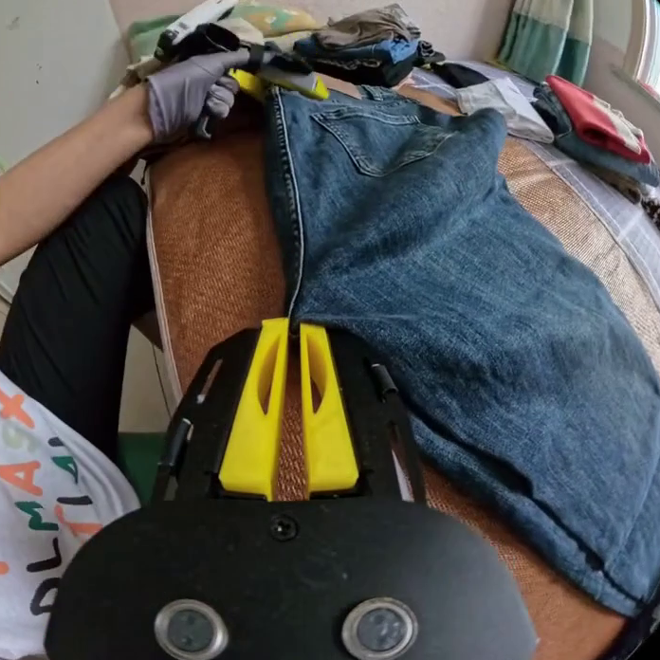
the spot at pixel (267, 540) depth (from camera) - 4cm.
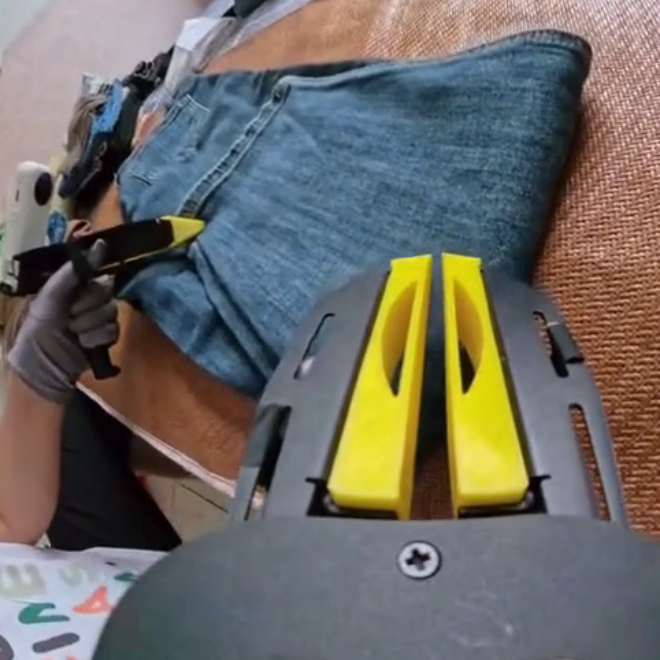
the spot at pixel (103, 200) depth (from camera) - 104cm.
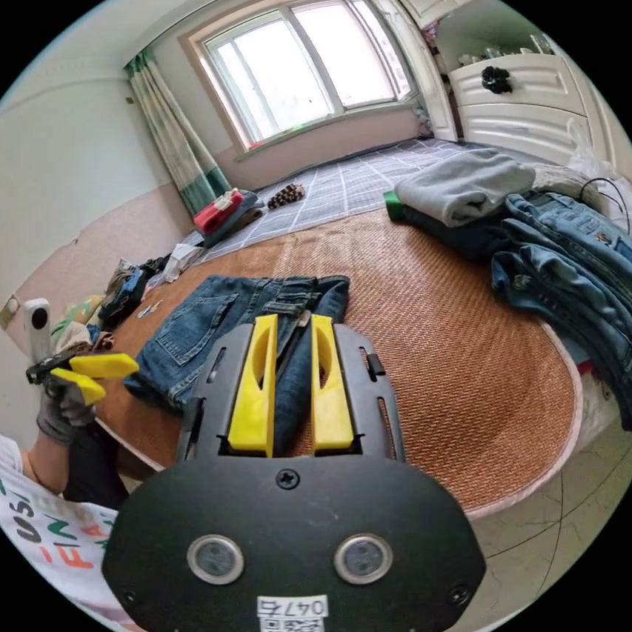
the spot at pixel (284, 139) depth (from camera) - 177cm.
